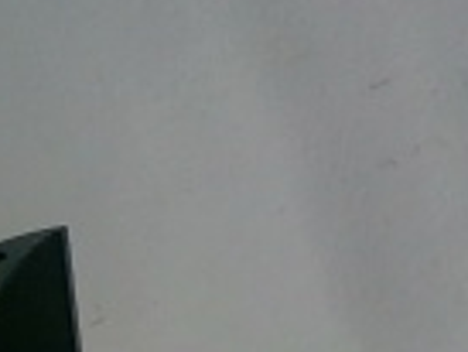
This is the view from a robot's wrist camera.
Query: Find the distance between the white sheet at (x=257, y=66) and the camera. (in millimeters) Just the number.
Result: 246
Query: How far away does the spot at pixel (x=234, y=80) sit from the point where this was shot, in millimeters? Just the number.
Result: 247
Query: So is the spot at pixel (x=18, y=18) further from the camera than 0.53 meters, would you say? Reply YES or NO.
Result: NO
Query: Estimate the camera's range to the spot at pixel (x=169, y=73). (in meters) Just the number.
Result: 0.247
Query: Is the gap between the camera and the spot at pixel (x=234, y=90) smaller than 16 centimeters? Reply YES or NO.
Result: NO
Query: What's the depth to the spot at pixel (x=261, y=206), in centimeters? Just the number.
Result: 25.8
